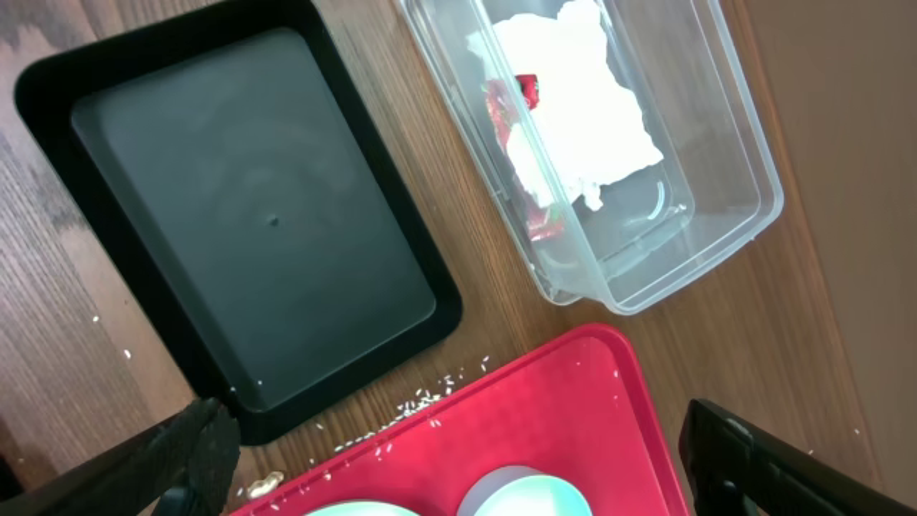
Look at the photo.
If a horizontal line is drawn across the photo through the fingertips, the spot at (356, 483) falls below it.
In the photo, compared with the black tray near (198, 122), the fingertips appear lower.
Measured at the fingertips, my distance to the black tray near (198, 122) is 32.5 cm.
